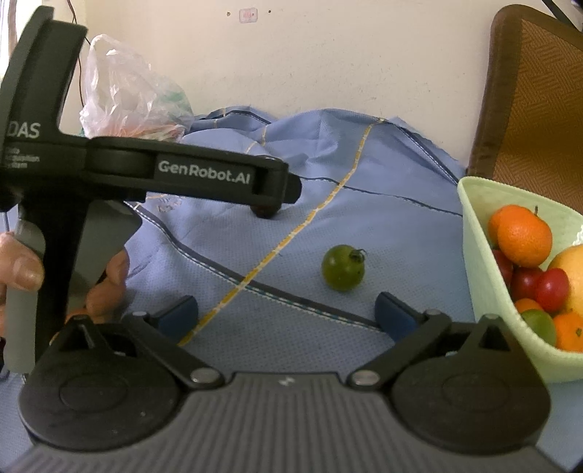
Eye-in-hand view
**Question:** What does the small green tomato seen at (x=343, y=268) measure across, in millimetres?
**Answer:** 27 millimetres.

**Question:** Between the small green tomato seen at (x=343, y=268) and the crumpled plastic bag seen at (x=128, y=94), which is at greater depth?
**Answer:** The crumpled plastic bag.

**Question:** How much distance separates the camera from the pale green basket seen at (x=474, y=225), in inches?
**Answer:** 5.0 inches.

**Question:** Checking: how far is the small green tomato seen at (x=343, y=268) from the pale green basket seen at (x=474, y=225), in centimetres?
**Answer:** 8.2 centimetres.

